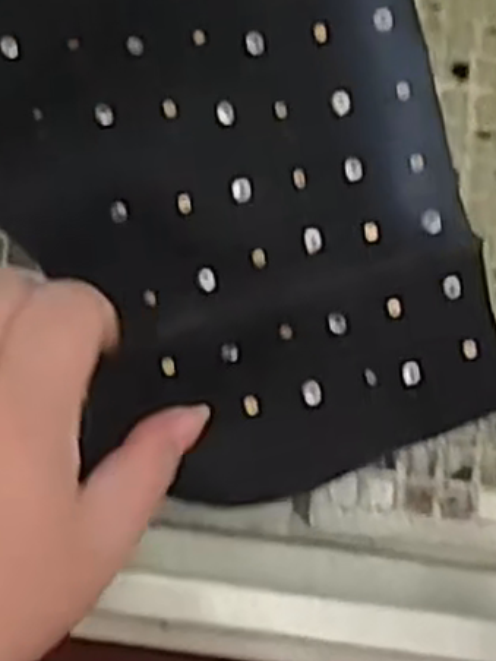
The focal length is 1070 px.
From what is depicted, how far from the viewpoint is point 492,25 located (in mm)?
409

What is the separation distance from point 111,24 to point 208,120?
52mm

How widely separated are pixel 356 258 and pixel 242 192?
4.8 centimetres

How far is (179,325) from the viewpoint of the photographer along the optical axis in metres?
0.381

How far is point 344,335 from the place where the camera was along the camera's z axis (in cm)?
38.7

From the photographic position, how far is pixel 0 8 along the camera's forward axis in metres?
0.379

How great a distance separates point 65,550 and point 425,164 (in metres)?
0.201

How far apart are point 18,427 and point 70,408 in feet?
0.058

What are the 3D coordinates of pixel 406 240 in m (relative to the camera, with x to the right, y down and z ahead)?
(0.057, -0.033, 0.395)

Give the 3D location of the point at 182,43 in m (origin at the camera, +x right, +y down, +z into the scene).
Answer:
(-0.024, -0.105, 0.386)

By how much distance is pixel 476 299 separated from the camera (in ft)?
1.303

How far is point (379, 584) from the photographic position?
384 mm

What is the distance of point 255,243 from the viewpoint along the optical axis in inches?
15.13

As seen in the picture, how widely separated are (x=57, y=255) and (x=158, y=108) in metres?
0.062

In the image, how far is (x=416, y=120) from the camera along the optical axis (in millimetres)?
401

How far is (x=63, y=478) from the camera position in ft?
0.933

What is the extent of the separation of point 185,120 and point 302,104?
4.8cm

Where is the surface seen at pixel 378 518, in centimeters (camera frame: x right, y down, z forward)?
(4.6, 6.7, 38.9)
